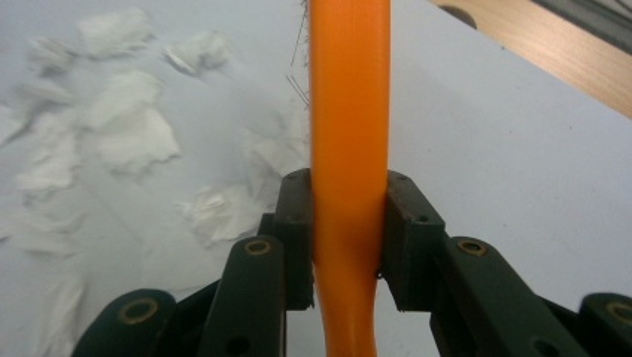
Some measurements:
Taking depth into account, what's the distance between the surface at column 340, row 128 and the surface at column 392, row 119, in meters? Estimated: 0.160 m.
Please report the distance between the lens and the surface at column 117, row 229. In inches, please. Roughly 7.7 in.
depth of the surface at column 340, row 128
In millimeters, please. Depth: 86 mm.
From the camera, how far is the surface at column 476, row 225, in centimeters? The depth is 21.0 cm.
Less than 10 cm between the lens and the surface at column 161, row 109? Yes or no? No.
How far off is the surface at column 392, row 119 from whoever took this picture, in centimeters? Estimated at 23.6 cm.
